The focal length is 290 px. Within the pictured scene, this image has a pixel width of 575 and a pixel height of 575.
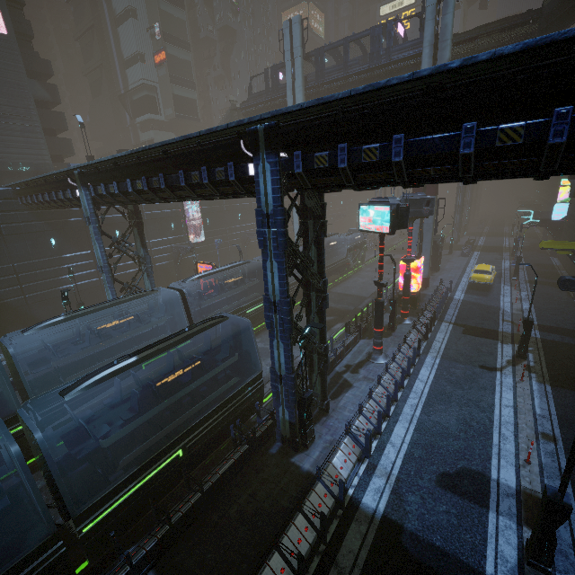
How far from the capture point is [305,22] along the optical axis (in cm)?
7650

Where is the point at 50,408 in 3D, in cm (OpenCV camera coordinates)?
(-1049, 535, 1273)

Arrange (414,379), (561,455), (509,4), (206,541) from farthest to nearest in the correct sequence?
(509,4), (414,379), (561,455), (206,541)

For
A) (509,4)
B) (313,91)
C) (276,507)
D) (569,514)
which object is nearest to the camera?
(569,514)

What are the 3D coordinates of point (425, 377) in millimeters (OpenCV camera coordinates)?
(7619, 4988, 15883)

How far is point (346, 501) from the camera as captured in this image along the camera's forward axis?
32.1 feet

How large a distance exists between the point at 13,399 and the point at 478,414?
2002cm

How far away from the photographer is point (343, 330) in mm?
23797

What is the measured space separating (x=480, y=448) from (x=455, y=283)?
2261 centimetres

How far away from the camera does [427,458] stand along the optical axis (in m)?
11.2

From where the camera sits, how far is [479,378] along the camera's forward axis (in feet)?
51.0

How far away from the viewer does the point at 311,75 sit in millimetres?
36094

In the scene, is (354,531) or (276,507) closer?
(354,531)

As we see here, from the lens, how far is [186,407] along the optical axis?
12.8 metres

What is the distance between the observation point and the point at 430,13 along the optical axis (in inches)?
912

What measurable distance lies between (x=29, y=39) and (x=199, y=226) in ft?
91.5

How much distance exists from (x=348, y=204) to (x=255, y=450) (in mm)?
71279

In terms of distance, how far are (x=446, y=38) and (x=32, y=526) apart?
120 ft

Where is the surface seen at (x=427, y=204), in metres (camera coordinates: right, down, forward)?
(9.52, -5.66, 19.59)

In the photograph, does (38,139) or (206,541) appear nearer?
(206,541)

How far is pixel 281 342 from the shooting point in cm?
1042

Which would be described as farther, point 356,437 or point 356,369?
point 356,369

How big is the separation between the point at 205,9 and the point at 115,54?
71.3ft
